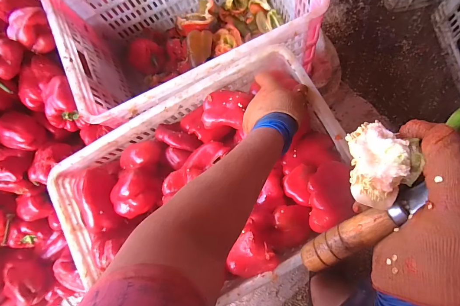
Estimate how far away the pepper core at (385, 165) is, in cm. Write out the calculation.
Edges: (377, 121), (377, 209)
True size ≈ 6.1 cm
Apparent size = 209 − 121 = 88 px
Focal length ≈ 280 px
Distance = focal length × true size / apparent size = 280 × 6.1 / 88 = 19.4 cm
